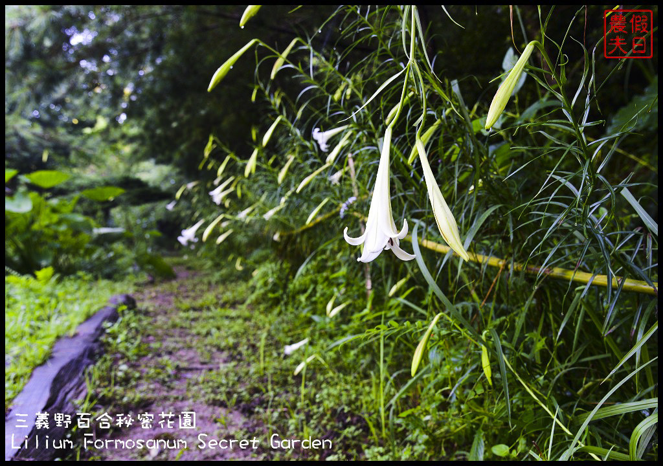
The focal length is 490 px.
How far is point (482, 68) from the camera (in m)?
2.15
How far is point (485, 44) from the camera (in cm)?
210.4
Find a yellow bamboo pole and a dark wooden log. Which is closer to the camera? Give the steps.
Yellow bamboo pole: pixel (522, 266), depth ≈ 91.2 cm
Dark wooden log: pixel (56, 388), depth ≈ 143.2 cm
Compare the depths: 91.2 < 143.2
Closer to the camera: yellow bamboo pole
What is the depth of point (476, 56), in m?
2.12
